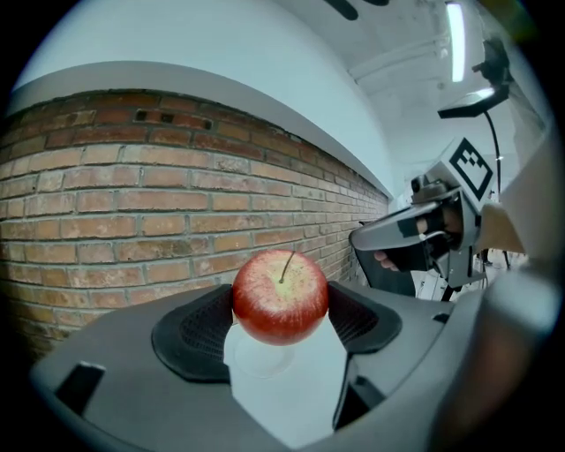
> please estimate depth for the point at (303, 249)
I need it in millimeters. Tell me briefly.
The point at (303, 249) lies at roughly 554 millimeters from the camera.
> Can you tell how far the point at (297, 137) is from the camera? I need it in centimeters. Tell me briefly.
The point at (297, 137) appears at a camera distance of 53.1 centimeters.
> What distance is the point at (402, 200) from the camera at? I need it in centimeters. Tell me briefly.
The point at (402, 200) is at a depth of 202.4 centimeters.
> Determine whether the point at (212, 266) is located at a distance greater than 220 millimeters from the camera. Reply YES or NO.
YES
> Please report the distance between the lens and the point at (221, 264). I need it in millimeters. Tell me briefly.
The distance from the camera to the point at (221, 264) is 343 millimeters.
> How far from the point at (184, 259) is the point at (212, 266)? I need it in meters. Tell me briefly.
Measured point to point, the point at (212, 266) and the point at (184, 259) are 0.074 meters apart.
